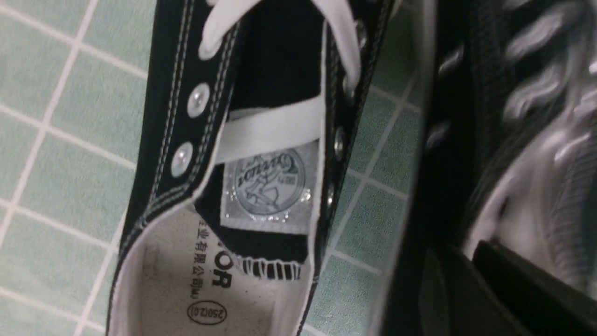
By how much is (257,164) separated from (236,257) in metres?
0.027

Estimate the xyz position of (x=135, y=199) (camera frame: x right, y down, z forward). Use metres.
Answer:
(-0.055, 0.009, 0.141)

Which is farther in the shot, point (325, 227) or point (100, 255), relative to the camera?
point (100, 255)

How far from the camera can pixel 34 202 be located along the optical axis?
0.195 meters

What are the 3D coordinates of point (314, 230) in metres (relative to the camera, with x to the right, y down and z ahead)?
(0.004, 0.016, 0.115)

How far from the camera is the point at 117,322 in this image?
13.7 cm

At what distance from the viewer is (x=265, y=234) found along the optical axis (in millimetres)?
116

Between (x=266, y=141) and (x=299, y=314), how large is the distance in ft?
0.200

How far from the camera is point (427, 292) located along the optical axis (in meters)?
0.110

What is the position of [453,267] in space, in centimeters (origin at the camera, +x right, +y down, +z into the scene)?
(3.6, 2.2, 10.1)

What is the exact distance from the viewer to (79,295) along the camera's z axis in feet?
0.662

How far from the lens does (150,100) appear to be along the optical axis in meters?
0.148

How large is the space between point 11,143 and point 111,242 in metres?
0.062

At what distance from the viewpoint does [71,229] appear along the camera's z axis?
197 millimetres

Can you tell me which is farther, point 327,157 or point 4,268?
point 4,268

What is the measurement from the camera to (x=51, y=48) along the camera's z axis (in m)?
0.186

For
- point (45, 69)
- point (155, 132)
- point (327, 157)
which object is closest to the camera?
point (327, 157)

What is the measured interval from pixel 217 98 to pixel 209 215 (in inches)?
1.39

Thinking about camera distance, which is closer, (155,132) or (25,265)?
(155,132)

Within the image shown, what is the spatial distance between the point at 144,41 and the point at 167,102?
0.233 ft

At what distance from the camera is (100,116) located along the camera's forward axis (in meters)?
0.191

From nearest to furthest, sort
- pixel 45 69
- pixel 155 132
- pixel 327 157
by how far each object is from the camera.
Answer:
pixel 327 157 < pixel 155 132 < pixel 45 69

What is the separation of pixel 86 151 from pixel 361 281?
144 mm
